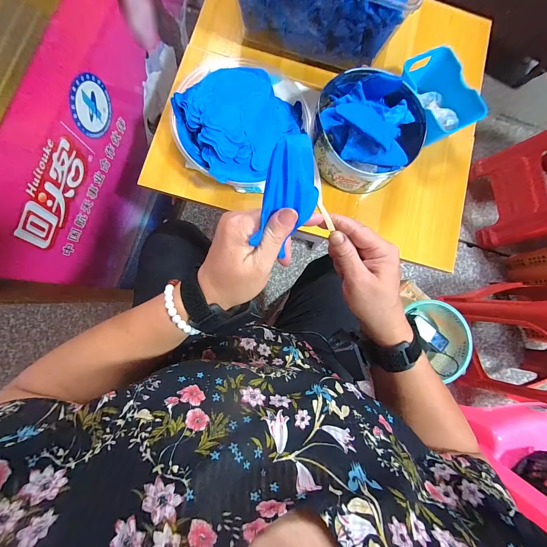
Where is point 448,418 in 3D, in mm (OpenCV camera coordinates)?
(204, 170, 293)

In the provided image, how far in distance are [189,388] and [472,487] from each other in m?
0.242

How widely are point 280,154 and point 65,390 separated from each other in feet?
0.933

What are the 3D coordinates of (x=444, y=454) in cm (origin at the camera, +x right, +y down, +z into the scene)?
(18.0, 19.1, 26.4)

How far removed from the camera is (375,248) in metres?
0.254

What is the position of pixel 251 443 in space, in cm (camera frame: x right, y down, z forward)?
(-1.6, 12.4, 18.2)

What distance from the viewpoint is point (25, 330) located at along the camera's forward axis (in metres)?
0.815

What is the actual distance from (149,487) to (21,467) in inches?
2.95

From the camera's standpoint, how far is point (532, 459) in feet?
1.878

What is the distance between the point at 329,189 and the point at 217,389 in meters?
0.391

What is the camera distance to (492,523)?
0.190 meters

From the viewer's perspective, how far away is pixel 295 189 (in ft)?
0.702

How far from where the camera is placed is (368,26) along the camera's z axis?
0.407 meters

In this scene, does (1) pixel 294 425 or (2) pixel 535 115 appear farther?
(2) pixel 535 115

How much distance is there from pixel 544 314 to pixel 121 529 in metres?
0.941

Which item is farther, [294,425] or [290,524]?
[294,425]

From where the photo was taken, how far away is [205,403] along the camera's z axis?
0.198m

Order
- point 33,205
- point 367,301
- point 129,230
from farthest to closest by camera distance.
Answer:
point 129,230 > point 33,205 > point 367,301

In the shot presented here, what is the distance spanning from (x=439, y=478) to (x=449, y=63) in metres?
0.628

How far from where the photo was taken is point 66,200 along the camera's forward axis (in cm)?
41.1

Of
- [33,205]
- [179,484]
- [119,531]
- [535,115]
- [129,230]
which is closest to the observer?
[119,531]

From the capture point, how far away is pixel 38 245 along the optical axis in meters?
0.387
